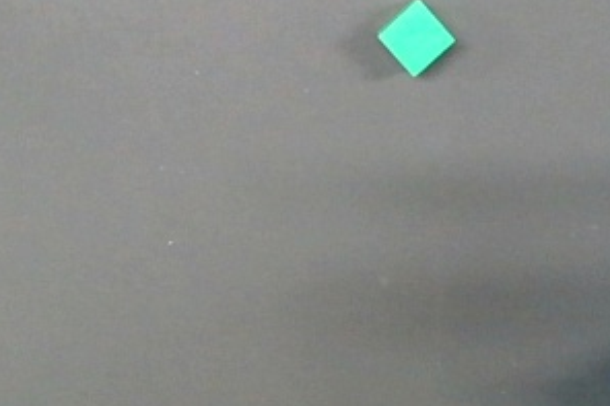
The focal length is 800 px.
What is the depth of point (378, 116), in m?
0.558
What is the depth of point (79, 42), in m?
0.544
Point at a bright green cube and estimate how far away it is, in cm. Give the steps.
Location: (417, 40)
Endpoints: (397, 17), (435, 59)
Apparent size = √((435 - 397)² + (59 - 17)²) = 57 px
Real size ≈ 3.7 cm
Depth = focal length × real size / apparent size = 800 × 3.7 / 57 = 51.9 cm
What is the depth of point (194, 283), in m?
0.591
